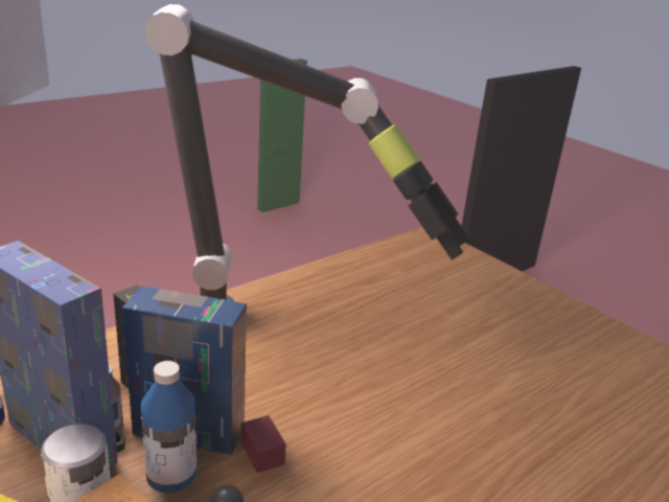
farthest of the spot at [194, 198] and the box at [198, 355] ... The spot at [194, 198]
depth to the can at [74, 462] ... 801 mm
the spot at [43, 359] vs the spot at [198, 132] nearer ... The spot at [43, 359]
